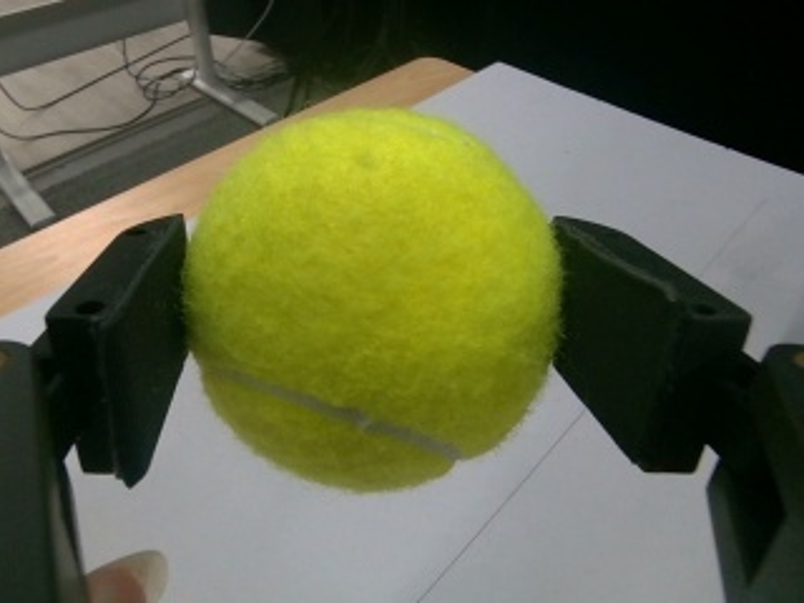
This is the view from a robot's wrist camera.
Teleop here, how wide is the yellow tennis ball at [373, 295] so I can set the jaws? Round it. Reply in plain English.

A gripper closing on the yellow tennis ball at [373, 295] needs an opening of about 7 cm.

